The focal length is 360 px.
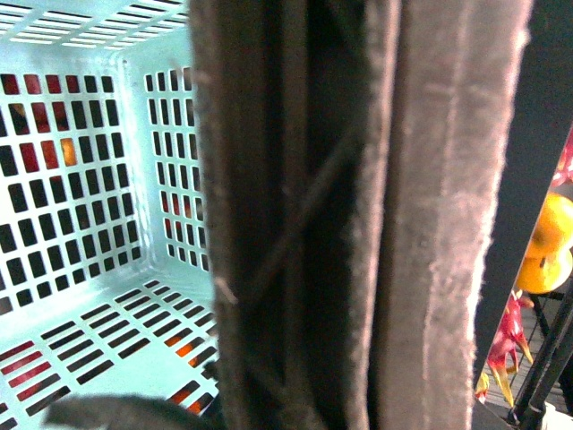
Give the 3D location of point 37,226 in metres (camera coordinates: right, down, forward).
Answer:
(-0.195, 0.005, 0.278)

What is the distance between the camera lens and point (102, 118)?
0.298 meters

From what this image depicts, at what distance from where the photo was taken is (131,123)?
1.036 feet

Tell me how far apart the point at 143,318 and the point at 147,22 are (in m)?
0.229

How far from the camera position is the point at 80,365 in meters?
0.260

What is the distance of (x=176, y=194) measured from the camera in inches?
13.13

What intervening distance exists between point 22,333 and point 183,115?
0.722 feet

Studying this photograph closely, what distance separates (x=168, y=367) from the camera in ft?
0.854

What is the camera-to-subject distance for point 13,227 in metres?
0.266

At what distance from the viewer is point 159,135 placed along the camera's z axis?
318mm

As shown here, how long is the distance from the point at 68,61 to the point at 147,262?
191 mm

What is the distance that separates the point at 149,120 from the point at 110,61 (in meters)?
0.054

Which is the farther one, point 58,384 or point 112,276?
point 112,276

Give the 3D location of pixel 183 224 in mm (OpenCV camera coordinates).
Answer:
(-97, 4, 340)

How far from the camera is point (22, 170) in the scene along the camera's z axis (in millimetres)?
262

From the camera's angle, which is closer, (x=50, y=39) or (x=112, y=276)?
(x=50, y=39)
